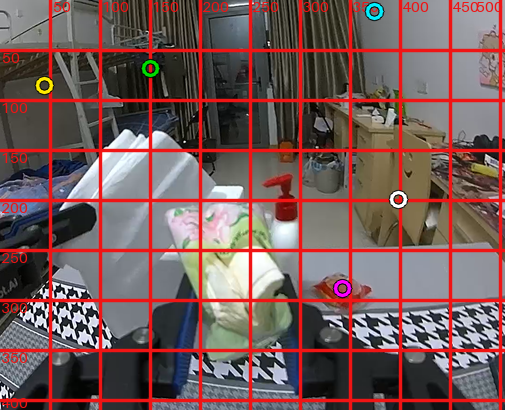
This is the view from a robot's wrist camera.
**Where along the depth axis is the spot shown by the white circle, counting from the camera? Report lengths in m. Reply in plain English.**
Looking through the camera, the spot shown by the white circle is about 1.2 metres away.

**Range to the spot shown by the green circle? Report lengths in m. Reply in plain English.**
Measured from the camera, the spot shown by the green circle is 2.6 metres away.

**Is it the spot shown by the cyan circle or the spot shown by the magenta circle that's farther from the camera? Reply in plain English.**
Between the spot shown by the cyan circle and the spot shown by the magenta circle, the greater distance from the camera belongs to the spot shown by the cyan circle.

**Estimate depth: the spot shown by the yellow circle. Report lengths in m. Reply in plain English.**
The range from the camera to the spot shown by the yellow circle is 2.2 metres.

